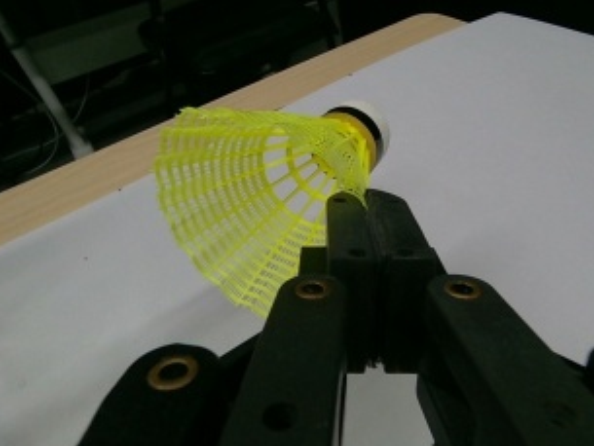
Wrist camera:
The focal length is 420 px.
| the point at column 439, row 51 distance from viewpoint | 14 in. |
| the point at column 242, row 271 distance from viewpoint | 5 in. |
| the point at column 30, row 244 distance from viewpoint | 11 in. |
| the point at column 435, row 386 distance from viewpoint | 3 in. |
